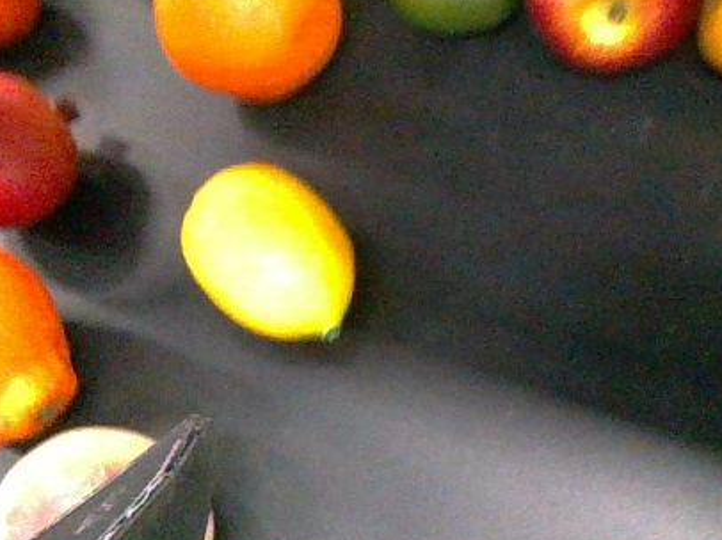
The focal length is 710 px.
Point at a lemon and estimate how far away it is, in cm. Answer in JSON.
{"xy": [269, 251], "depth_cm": 28.6}
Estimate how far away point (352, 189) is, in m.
0.360
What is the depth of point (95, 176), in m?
0.389
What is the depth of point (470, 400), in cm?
30.5
